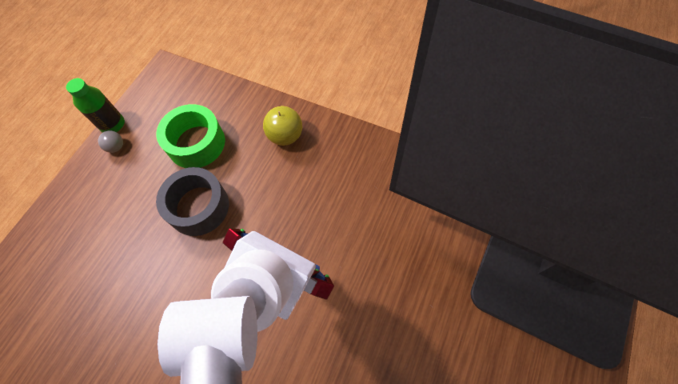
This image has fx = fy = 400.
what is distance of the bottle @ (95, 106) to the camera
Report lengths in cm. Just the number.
68.8
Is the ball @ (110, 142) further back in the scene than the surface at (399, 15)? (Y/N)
N
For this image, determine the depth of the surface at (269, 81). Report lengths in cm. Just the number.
177.9
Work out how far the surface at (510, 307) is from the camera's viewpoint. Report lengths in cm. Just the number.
59.2
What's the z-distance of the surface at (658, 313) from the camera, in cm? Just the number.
132.0
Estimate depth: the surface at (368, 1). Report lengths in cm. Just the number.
197.4
